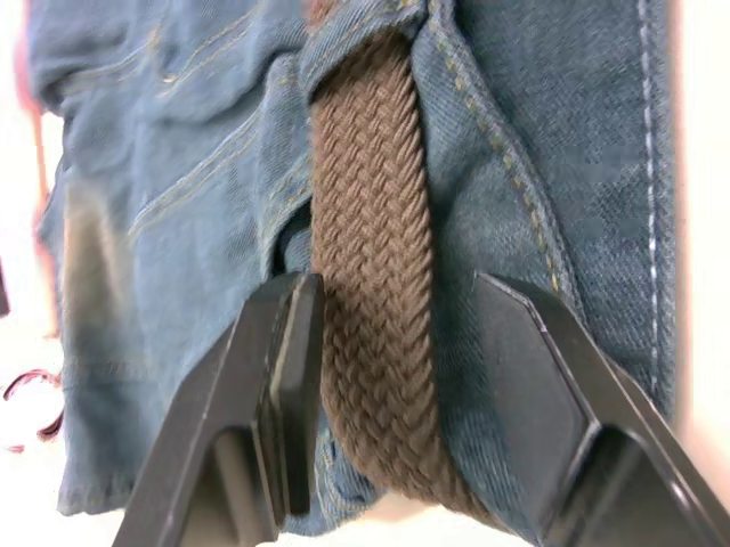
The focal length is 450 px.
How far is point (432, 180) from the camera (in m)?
0.097
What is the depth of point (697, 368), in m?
0.081
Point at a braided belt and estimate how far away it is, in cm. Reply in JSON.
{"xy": [372, 228], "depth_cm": 8.8}
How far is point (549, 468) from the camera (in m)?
0.063
